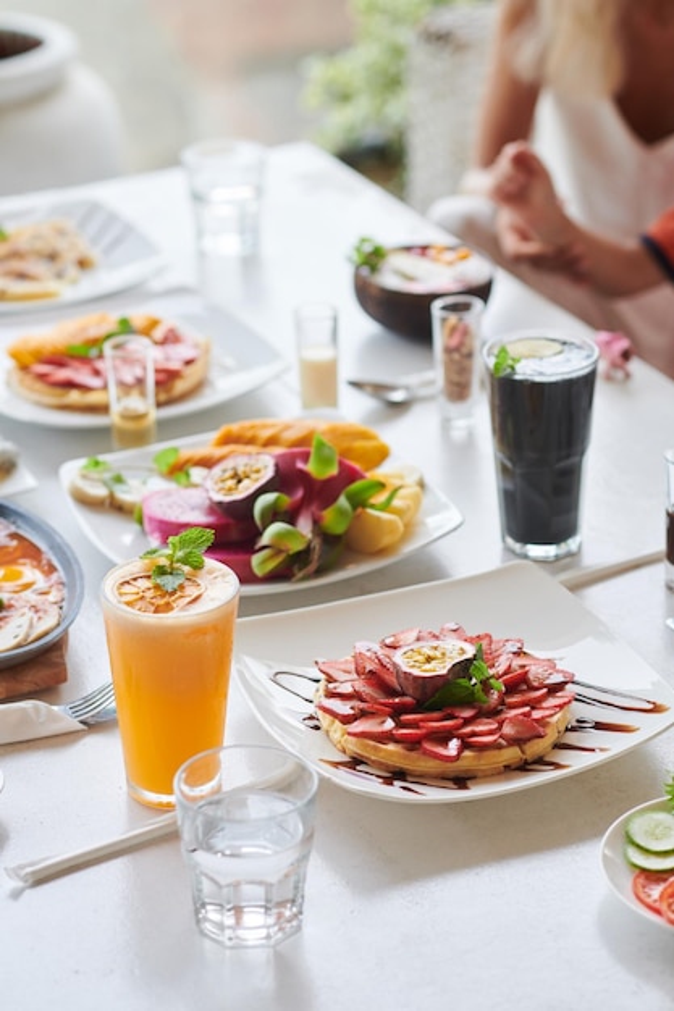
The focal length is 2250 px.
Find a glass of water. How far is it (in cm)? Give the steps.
Pixel: (246, 840)
Endpoints: (243, 745), (251, 947)
Apparent span = sqrt((251 - 243)^2 + (947 - 745)^2) = 202 px
True span ≈ 10.9 cm
Distance = focal length * true span / apparent span = 2250 * 10.9 / 202 = 121.4 cm
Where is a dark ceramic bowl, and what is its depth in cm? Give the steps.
Pixel: (416, 296)
Endpoints: (361, 306), (492, 268)
Apparent span = sqrt((492 - 361)^2 + (306 - 268)^2) = 136 px
True span ≈ 11.6 cm
Distance = focal length * true span / apparent span = 2250 * 11.6 / 136 = 191.9 cm
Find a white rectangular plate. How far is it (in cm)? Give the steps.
Pixel: (136, 543)
Endpoints: (71, 504), (456, 527)
Apparent span = sqrt((456 - 71)^2 + (527 - 504)^2) = 386 px
True span ≈ 27.1 cm
Distance = focal length * true span / apparent span = 2250 * 27.1 / 386 = 158.0 cm
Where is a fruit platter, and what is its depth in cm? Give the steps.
Pixel: (264, 499)
Endpoints: (63, 486), (458, 512)
Apparent span = sqrt((458 - 63)^2 + (512 - 486)^2) = 396 px
True span ≈ 27.2 cm
Distance = focal length * true span / apparent span = 2250 * 27.2 / 396 = 154.5 cm
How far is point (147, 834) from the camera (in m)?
1.300
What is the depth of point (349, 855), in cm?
129.0
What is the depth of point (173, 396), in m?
1.803
